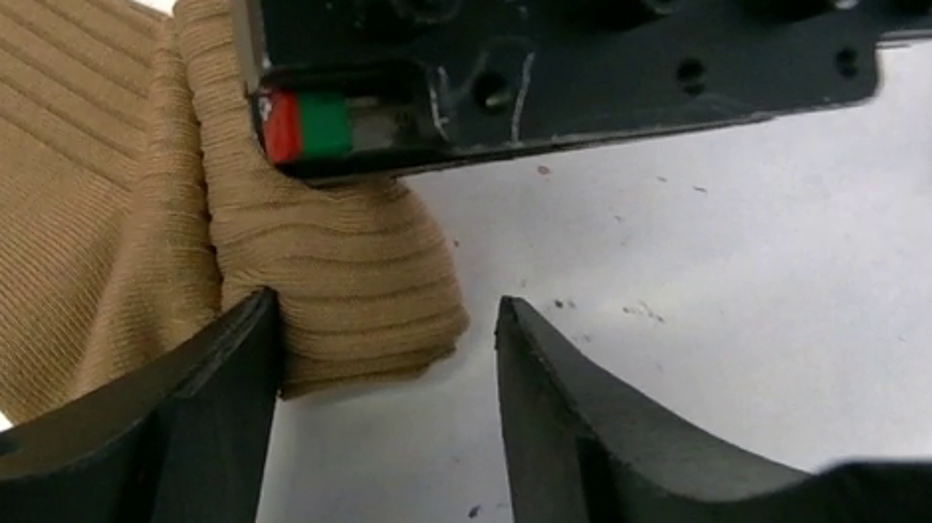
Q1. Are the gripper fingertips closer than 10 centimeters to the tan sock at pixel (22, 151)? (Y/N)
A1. Y

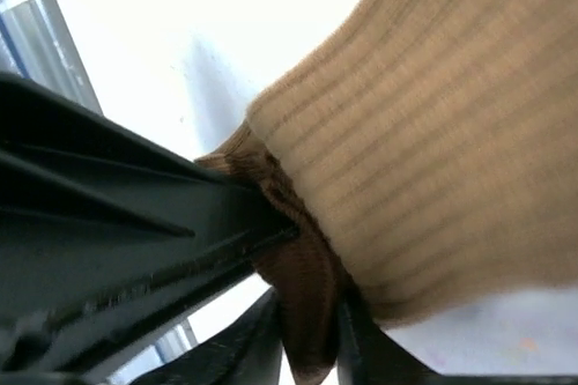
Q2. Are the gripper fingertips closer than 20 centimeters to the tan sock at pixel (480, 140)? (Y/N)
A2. Y

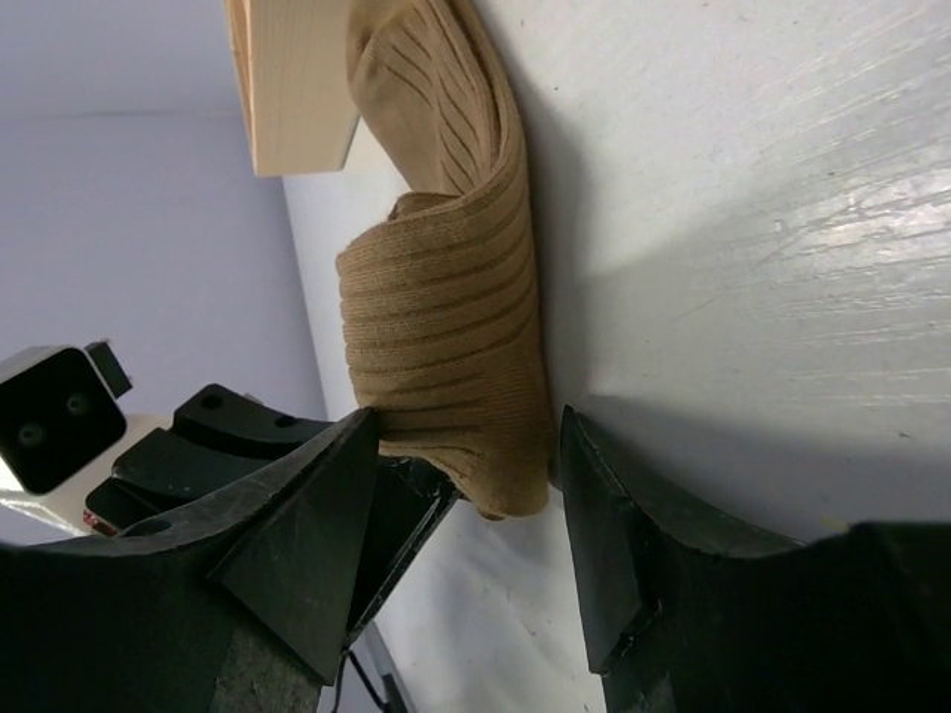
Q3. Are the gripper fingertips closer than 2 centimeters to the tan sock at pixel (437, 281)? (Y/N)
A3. N

